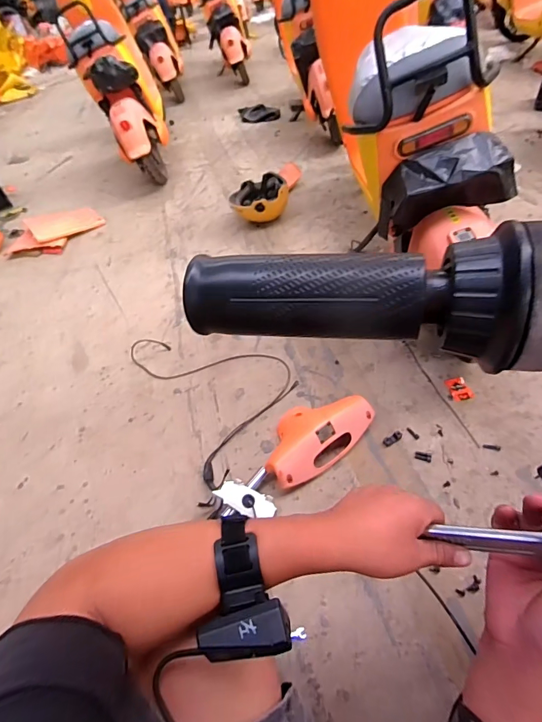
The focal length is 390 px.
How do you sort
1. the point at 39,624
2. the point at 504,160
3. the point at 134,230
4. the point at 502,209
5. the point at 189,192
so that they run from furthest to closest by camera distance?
the point at 189,192, the point at 134,230, the point at 502,209, the point at 504,160, the point at 39,624

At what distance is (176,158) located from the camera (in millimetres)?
2567

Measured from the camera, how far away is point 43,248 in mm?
1826

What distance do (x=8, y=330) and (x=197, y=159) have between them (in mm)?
1645

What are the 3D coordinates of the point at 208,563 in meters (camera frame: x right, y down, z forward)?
(-0.051, 0.167, 0.322)

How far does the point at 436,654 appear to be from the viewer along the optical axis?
0.689 m

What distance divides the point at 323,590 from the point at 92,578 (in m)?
0.589

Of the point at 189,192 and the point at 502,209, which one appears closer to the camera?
the point at 502,209

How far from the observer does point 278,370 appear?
1.177 metres

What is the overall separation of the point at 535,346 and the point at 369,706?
790 millimetres

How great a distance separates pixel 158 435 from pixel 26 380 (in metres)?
0.563

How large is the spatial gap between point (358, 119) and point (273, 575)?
0.929 meters

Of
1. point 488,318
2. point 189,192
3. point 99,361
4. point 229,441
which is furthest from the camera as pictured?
point 189,192

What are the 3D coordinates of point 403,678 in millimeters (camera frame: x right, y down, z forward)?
(228, 547, 676)

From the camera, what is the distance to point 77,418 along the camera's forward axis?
3.741ft

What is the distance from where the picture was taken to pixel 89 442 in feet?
3.533

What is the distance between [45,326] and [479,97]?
149.0 cm

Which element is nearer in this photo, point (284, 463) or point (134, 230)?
point (284, 463)

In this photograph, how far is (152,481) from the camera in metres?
0.974

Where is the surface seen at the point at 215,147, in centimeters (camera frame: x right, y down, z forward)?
(-36.9, -142.2, 260.9)

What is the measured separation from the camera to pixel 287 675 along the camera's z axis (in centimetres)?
68.8

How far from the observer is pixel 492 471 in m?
0.919
